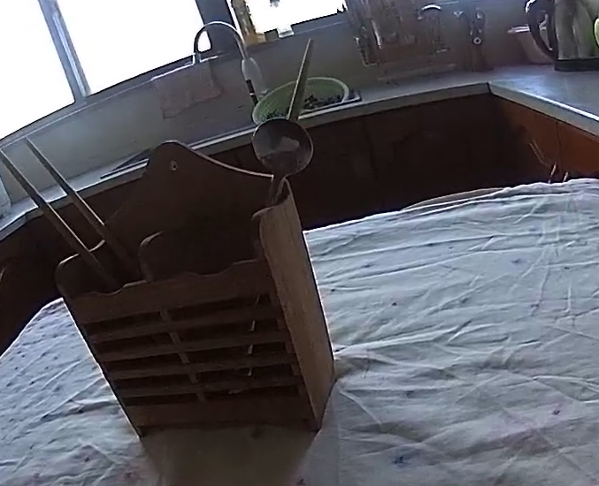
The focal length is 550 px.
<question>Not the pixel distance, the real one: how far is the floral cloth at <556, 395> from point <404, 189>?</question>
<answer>1.221 metres</answer>
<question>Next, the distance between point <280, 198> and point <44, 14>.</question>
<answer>2.289 metres</answer>
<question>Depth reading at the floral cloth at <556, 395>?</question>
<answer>0.293 metres</answer>
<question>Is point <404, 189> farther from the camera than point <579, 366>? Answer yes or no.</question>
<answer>Yes</answer>
